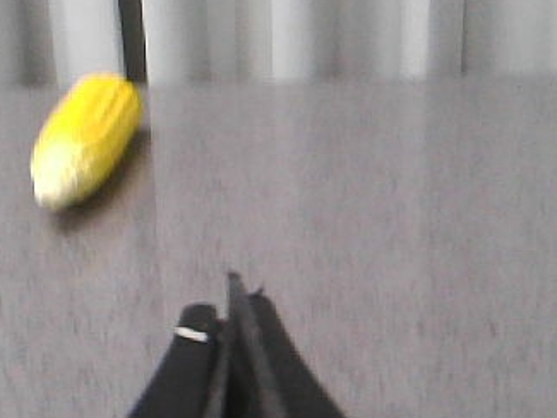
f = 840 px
A string stretched from the spot at pixel column 223, row 7 to the spot at pixel column 259, row 11 would measure 3.4 cm.
Looking through the camera, the spot at pixel column 235, row 372 is about 9.4 cm away.
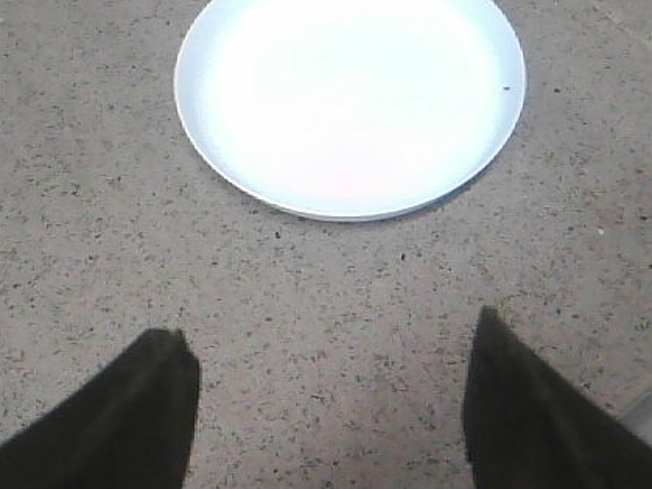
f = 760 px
A string stretched from the spot at pixel column 473, row 190 to the spot at pixel column 301, row 167 would measure 8.8 cm.
Looking through the camera, the spot at pixel column 301, row 167 is about 38.7 cm away.
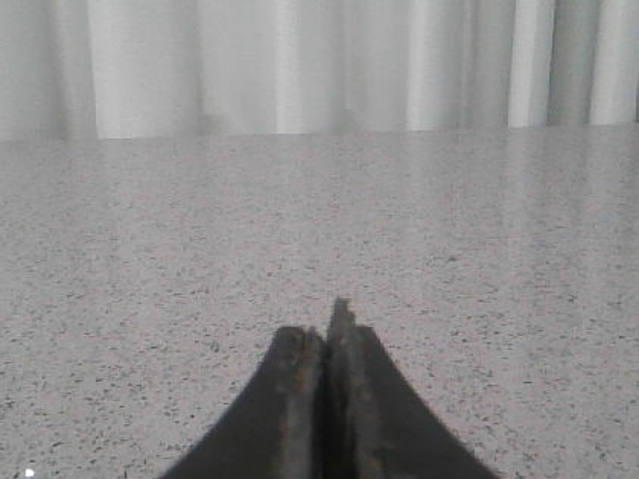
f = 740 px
A string stretched from the spot at pixel column 472, row 102 to the spot at pixel column 440, row 99 would measure 4.0 cm.
Looking through the camera, the spot at pixel column 160, row 280 is about 41.4 cm away.
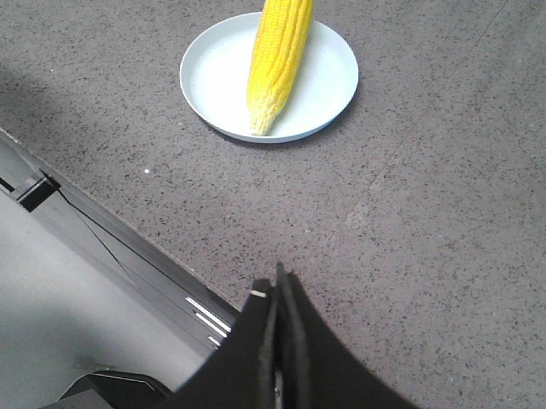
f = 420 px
A string stretched from the spot at pixel column 461, row 283 to the spot at pixel column 241, row 283 would measure 17.6 cm.
Looking through the camera, the spot at pixel column 241, row 283 is about 33.7 cm away.
